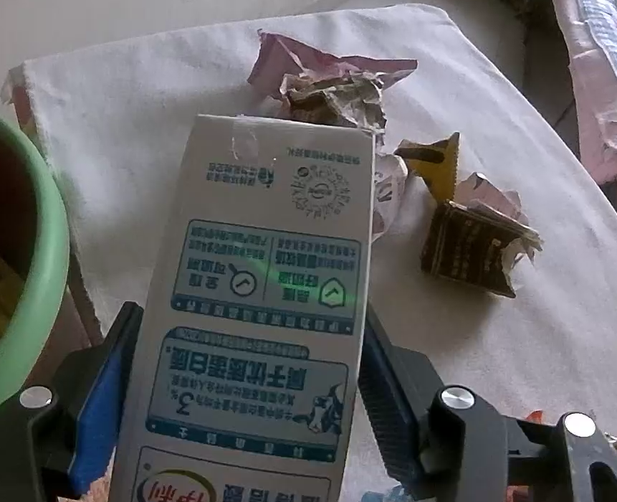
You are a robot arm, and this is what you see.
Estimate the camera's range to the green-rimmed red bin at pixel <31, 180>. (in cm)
Depth: 20.0 centimeters.
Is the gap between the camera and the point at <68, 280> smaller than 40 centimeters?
yes
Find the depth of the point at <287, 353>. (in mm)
The camera is 92 millimeters from the point at <287, 353>.
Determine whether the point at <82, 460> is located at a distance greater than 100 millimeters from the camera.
no
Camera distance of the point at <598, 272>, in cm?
Its depth is about 37.4 centimeters.
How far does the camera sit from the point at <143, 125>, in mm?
281 millimeters from the camera.
